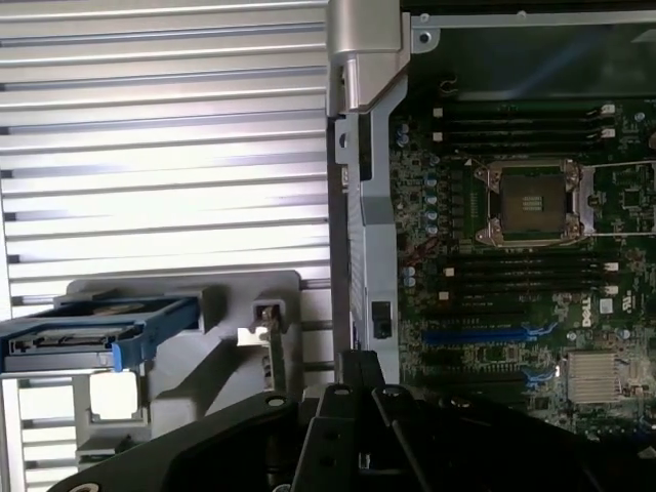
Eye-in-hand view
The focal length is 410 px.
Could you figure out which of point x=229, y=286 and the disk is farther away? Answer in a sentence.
Point x=229, y=286 sits farther back.
